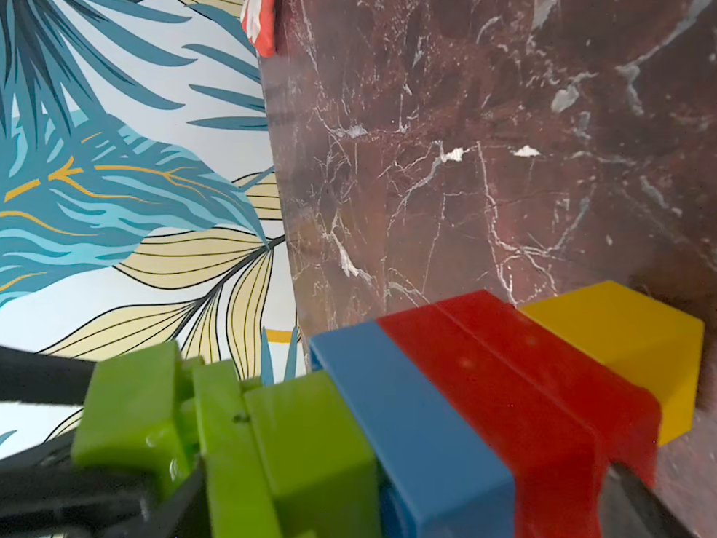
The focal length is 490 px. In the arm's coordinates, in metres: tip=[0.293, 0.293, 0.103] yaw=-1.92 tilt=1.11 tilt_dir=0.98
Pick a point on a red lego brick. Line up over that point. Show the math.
Red lego brick: at (538, 438)
Spot straight below the gripper: (639, 396)
Error right in the picture ≈ 0.009 m, ignoring height (the point only appears left of the landing spot because of the viewpoint)
Error up in the picture ≈ 0.008 m, ignoring height (the point only appears below the landing spot because of the viewpoint)
Picture right, in the arm's axes = (cos(yaw), sin(yaw)) = (cos(-1.92), sin(-1.92)) = (-0.342, -0.940)
Picture up, in the arm's axes = (-sin(yaw), cos(yaw)) = (0.940, -0.342)
Move = error right × picture right + error up × picture up = 0.009 × (-0.342, -0.940) + 0.008 × (0.940, -0.342) = (0.004, -0.011) m
New position = tip + move = (0.293, 0.293) + (0.004, -0.011) = (0.297, 0.282) m
Length of the move = √(0.004² + (-0.011)²) = 0.012 m
Lined up before the move (within 0.02 m)? 0.012 < 0.02, so yes
